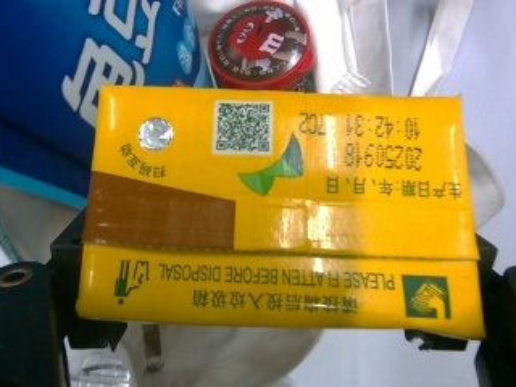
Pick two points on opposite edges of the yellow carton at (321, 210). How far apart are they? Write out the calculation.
Physical size ≈ 8.0 cm
Edge pixels: (89, 199), (473, 218)
Apparent size = √((473 - 89)² + (218 - 199)²) = 384 px
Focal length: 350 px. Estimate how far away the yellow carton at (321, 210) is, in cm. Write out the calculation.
Depth = focal length × physical size / apparent size = 350 × 8.0 / 384 = 7.3 cm
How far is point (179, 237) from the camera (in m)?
0.072
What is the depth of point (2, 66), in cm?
10.2
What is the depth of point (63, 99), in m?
0.122
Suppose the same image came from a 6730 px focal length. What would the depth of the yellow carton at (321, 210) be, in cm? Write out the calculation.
Depth = focal length × physical size / apparent size = 6730 × 8.0 / 384 = 140.2 cm
